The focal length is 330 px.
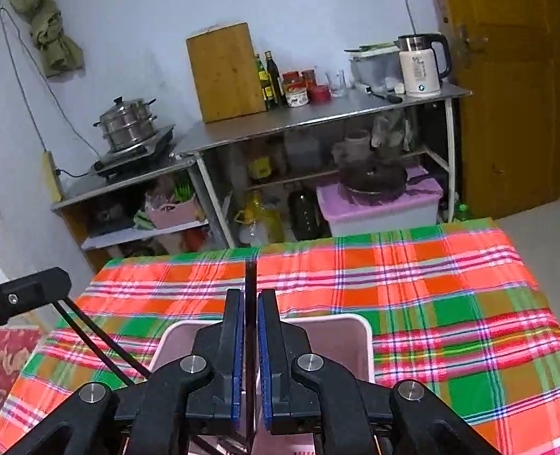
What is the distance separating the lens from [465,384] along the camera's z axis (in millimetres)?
249

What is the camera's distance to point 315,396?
0.237 feet

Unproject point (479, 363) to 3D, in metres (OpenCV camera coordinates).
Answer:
(0.204, 0.135, 0.260)

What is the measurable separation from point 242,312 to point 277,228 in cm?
162.7

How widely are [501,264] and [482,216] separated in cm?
130.5

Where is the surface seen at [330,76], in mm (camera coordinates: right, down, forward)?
(250, -705, 1393)

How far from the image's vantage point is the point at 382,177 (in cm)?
129.7

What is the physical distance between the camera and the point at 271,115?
1.34 metres

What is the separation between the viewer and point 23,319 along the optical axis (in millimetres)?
1562

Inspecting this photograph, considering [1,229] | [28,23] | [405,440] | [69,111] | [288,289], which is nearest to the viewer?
[405,440]

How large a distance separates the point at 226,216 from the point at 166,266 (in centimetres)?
85.2

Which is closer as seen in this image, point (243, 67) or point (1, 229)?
point (1, 229)

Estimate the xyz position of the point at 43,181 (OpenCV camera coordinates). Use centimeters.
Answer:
(-105.1, -20.3, 116.2)

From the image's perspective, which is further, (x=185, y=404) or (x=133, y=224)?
(x=133, y=224)

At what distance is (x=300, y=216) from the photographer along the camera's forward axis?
168.7 centimetres

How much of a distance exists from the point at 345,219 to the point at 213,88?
2.845 feet

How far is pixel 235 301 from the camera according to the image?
0.356 feet

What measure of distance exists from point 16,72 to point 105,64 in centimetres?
49.5

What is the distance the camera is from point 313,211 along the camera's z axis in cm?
168.0

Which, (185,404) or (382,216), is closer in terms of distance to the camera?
(185,404)

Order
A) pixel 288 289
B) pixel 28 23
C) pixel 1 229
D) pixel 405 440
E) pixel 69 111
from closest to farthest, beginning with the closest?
1. pixel 405 440
2. pixel 288 289
3. pixel 1 229
4. pixel 28 23
5. pixel 69 111

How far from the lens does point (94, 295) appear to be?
0.53 metres

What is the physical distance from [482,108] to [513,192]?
52.2 cm
